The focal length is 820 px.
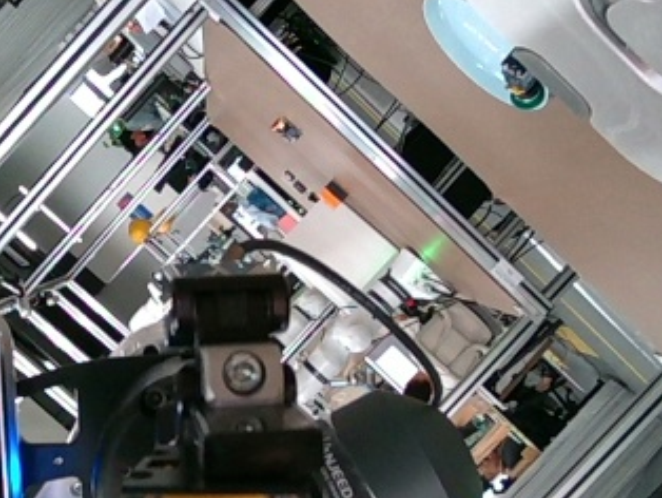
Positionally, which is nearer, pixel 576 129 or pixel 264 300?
pixel 264 300

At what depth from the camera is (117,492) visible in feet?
0.879

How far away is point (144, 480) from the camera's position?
223 mm

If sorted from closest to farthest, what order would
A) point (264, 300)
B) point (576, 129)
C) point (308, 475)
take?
1. point (308, 475)
2. point (264, 300)
3. point (576, 129)

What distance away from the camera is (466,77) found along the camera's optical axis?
1123 mm

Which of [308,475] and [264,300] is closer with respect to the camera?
[308,475]

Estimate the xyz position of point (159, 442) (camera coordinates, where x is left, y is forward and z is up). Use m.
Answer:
(0.058, 0.267, -0.065)

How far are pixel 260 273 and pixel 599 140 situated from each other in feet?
2.622

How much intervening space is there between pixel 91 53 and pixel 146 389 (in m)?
1.241

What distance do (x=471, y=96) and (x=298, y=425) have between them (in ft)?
3.242

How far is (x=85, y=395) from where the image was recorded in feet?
0.922

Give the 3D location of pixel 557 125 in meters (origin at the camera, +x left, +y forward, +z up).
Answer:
(-0.275, 1.035, 0.149)

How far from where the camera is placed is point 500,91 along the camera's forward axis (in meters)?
1.043

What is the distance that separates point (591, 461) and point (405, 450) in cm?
146.6

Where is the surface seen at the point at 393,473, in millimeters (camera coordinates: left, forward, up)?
(-23, 298, -83)

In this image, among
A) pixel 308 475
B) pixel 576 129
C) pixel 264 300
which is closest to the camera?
pixel 308 475

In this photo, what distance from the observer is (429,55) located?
116.4 centimetres

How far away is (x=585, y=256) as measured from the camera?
1.385 m

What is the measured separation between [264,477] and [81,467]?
0.089 meters

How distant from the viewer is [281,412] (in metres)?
0.239

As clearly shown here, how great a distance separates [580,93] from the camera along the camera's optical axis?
1.753 ft

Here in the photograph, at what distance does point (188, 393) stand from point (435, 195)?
189.7 cm

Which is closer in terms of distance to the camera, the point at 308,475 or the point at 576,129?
the point at 308,475
